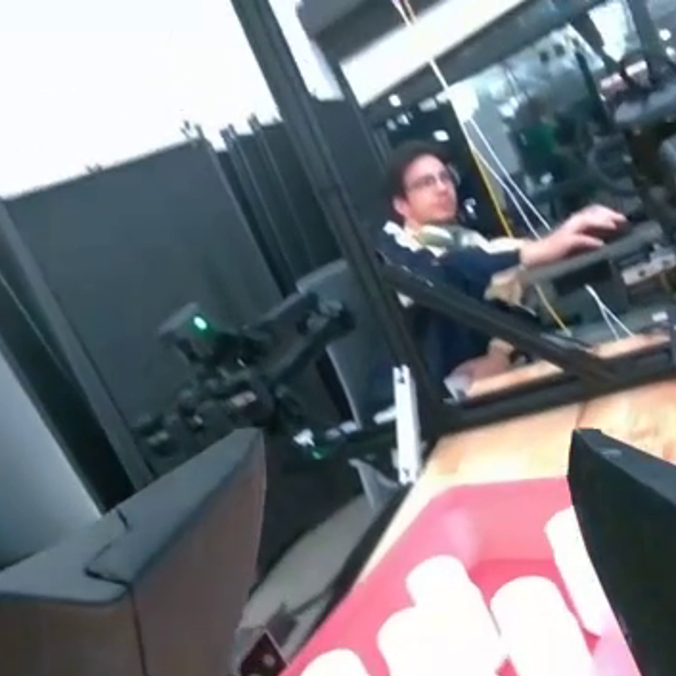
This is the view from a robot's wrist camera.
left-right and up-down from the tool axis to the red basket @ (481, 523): right 8.2 cm, then down 25.8 cm
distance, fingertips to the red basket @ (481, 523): 42.6 cm
